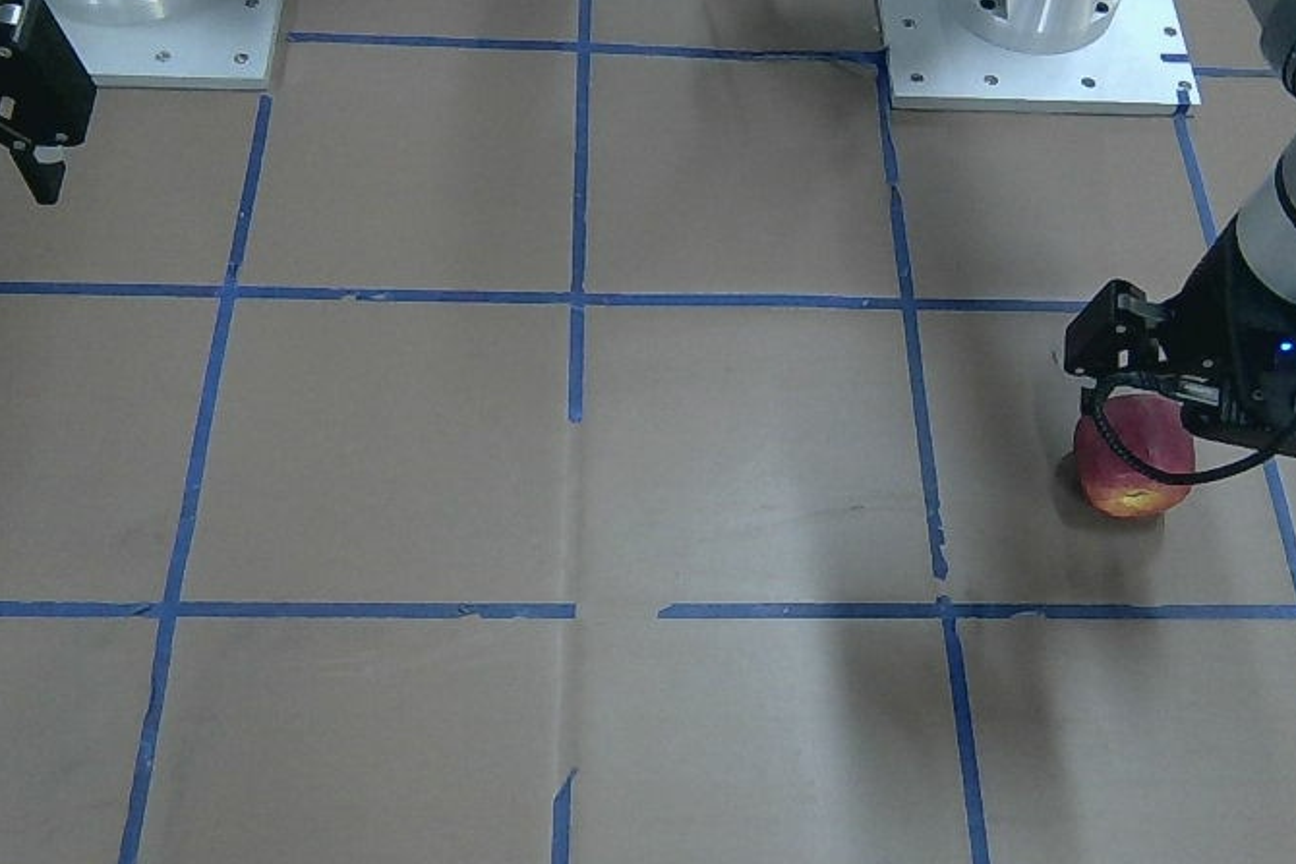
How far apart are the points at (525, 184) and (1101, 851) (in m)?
0.608
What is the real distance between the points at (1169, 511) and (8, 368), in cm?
79.1
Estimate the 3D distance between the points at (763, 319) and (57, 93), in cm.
55.5
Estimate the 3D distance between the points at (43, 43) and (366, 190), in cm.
51.1
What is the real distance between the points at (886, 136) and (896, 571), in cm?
37.2
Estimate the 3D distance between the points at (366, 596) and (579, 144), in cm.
39.1
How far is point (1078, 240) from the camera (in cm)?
102.5
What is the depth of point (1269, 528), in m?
0.903
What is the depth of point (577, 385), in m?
0.936
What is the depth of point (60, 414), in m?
0.905
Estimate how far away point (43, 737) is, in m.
0.797
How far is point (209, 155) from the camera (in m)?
1.026
